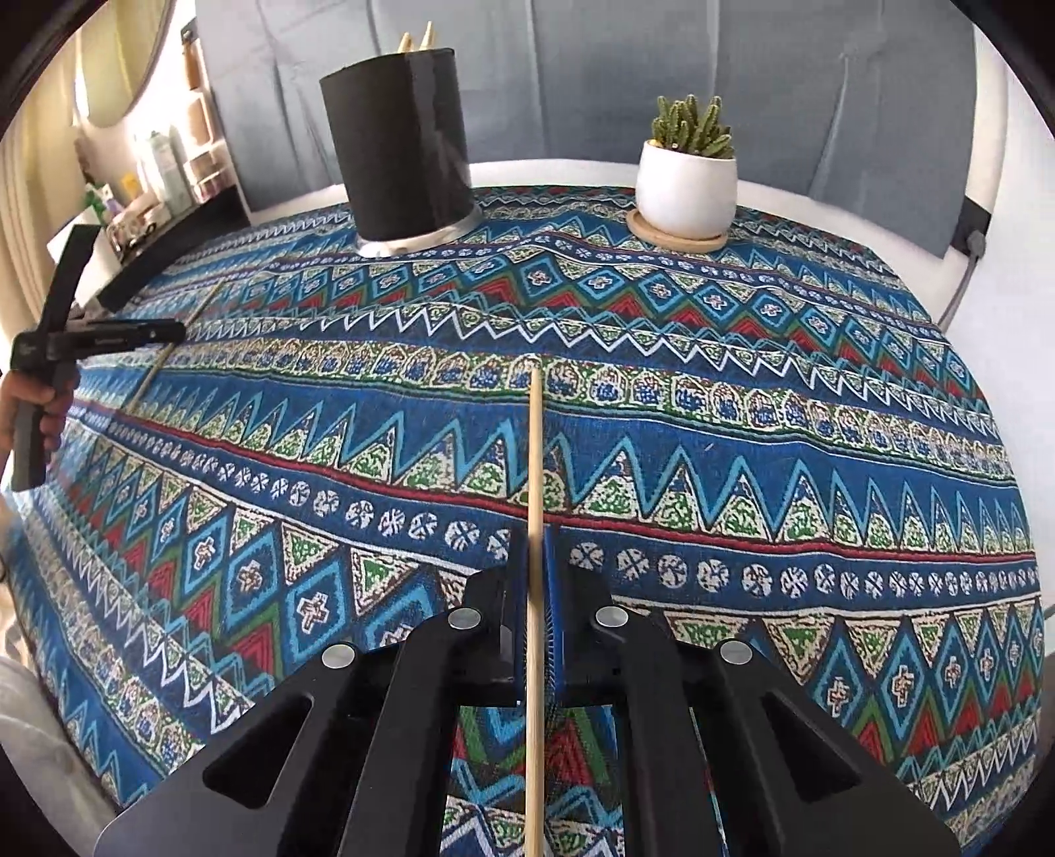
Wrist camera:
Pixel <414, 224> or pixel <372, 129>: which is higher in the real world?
pixel <372, 129>

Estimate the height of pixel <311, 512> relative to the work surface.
0.0 cm

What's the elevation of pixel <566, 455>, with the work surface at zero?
0.0 cm

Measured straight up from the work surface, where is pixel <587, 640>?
4.3 cm

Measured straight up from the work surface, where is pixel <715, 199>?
4.2 cm

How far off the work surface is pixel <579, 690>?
4.7 cm

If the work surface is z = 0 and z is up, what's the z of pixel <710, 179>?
5.8 cm

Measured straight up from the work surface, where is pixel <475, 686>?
4.8 cm

